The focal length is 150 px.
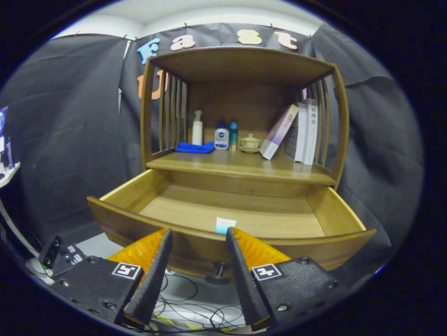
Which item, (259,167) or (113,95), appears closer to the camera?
(259,167)

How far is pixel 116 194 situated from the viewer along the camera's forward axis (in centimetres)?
24.4

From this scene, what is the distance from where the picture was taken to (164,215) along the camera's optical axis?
1.079ft

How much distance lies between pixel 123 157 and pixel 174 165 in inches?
37.37

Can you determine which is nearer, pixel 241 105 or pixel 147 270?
pixel 147 270

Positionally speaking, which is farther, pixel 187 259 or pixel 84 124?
pixel 84 124

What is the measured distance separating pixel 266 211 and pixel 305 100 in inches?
17.99

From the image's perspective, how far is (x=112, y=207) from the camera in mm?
183

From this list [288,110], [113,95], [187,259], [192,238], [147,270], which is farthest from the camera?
[113,95]

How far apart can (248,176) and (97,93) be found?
1.204m

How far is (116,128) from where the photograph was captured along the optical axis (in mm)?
905

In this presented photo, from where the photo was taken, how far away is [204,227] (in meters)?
0.311

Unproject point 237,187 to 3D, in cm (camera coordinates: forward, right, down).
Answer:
(48.1, 4.8, 7.3)

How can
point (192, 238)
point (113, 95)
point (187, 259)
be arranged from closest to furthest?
point (192, 238), point (187, 259), point (113, 95)

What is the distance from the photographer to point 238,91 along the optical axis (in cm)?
60.0

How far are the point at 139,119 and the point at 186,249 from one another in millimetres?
1146

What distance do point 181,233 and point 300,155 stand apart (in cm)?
48.8

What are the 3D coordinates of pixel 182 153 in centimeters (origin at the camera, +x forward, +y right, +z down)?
(54.2, -14.9, -6.3)

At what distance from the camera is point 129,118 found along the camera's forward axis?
0.958m

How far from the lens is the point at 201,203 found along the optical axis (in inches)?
16.30

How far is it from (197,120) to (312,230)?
2.092 feet

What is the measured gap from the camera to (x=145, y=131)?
1.192ft

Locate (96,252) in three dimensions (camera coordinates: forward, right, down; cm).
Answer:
(53.9, -80.6, 65.2)
